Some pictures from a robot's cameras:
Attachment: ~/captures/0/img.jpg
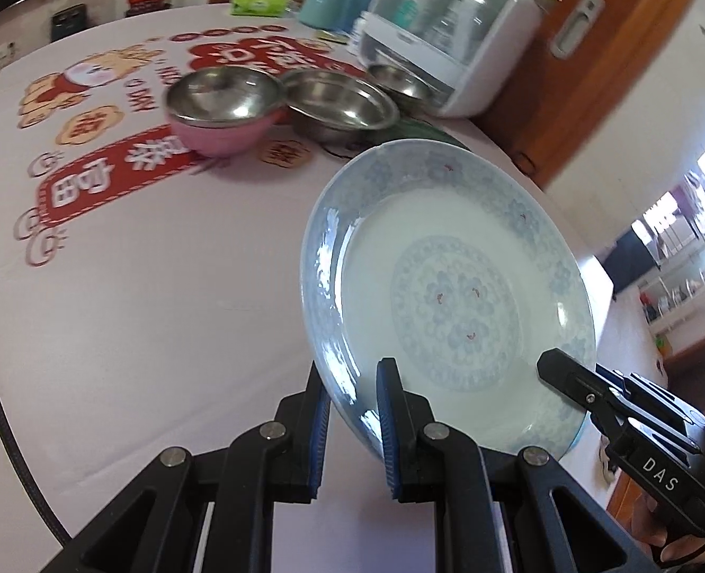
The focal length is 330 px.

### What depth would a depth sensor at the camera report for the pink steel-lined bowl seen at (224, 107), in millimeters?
285 millimeters

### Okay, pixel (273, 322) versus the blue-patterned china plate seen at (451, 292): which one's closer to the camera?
The blue-patterned china plate seen at (451, 292)

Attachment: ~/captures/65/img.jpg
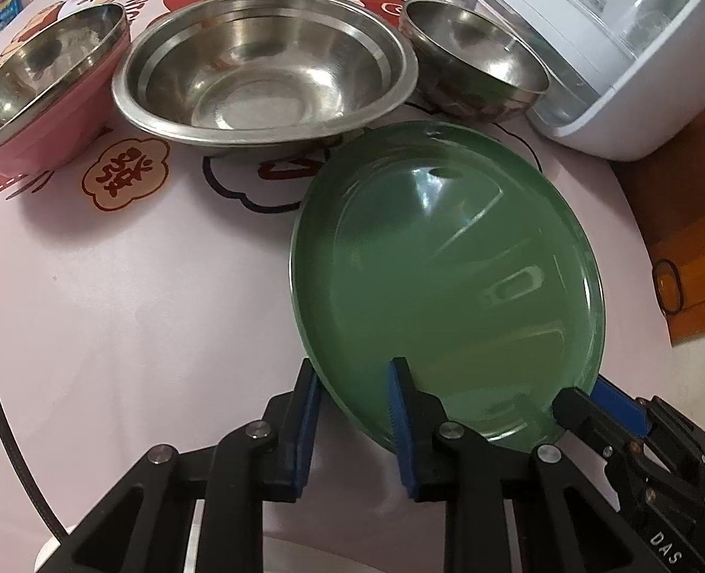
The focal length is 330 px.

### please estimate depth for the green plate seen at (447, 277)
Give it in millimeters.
148 millimeters

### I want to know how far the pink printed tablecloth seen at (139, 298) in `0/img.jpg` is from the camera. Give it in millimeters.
206 millimeters

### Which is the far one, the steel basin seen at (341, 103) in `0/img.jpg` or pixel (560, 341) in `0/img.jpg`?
The steel basin seen at (341, 103) in `0/img.jpg`

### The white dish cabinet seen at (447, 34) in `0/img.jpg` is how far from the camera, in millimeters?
384 millimeters

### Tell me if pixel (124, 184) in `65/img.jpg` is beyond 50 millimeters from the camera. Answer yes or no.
Yes

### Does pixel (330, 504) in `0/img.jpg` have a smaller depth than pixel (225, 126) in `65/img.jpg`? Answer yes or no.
No

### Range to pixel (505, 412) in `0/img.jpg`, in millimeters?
147 millimeters

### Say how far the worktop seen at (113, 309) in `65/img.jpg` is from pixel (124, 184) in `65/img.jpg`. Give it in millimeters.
67 millimeters

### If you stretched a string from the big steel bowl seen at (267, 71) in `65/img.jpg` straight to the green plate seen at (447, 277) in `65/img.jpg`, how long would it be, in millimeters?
160 millimeters

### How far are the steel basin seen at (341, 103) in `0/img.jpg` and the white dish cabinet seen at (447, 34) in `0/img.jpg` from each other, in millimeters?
224 millimeters

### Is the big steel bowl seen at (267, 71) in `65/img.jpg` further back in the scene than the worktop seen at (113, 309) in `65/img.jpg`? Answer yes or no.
Yes

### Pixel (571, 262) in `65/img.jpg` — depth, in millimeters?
160 millimeters

